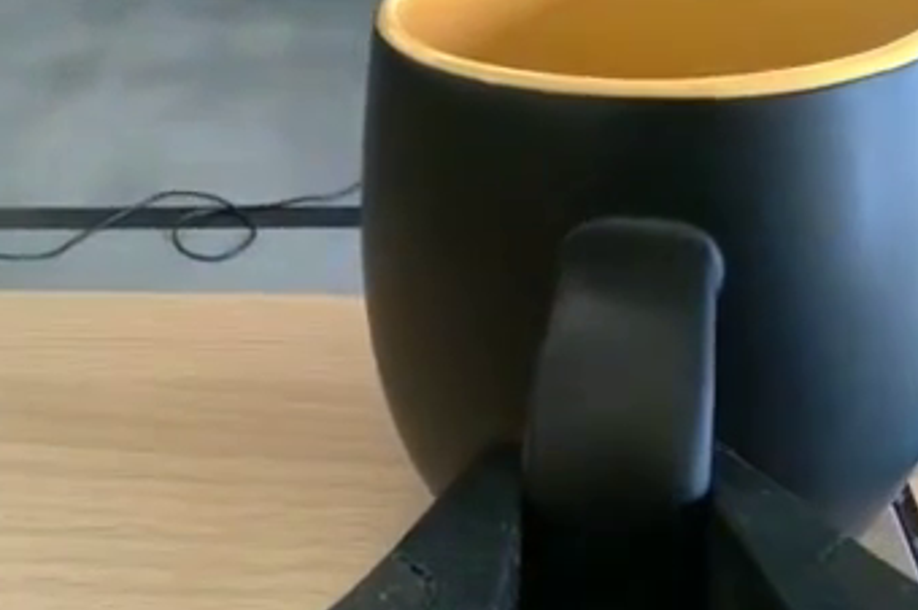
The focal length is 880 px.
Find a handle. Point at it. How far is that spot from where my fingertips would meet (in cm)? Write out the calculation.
Where the fingertips would meet: pixel (585, 482), depth ≈ 10.9 cm
Handle: pixel (622, 400), depth ≈ 8.9 cm
Ahead = object depth - fingertip depth = 8.9 - 10.9 = -2.0 cm
Right of the fingertips ≈ 0.2 cm
Down from the fingertips ≈ -1.2 cm
Straight-line distance = √(ahead² + right² + down²) = √((-2.0)² + 0.2² + (-1.2)²) = 2.3 cm
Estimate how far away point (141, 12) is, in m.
2.580
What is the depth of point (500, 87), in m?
0.103
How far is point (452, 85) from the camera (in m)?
0.107
